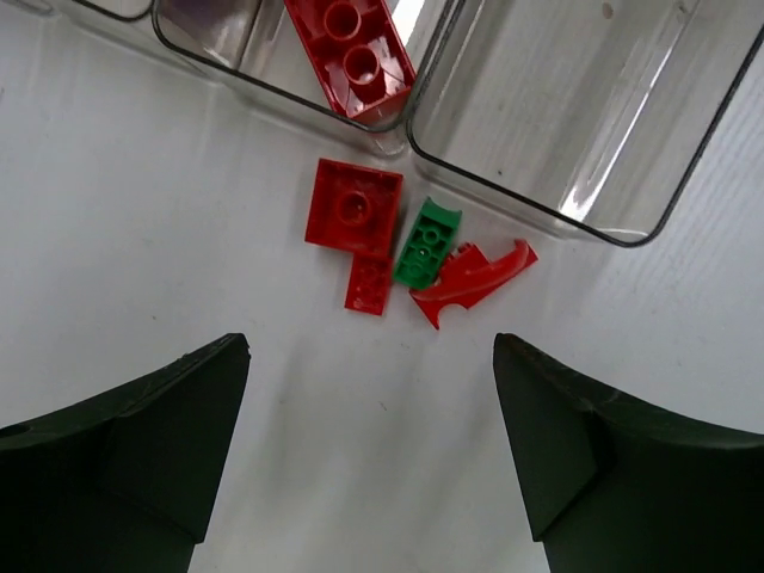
end effector to the small red plate at pixel (369, 287) axial (cm): 4
end effector to the red square at pixel (353, 208) axial (cm): 5
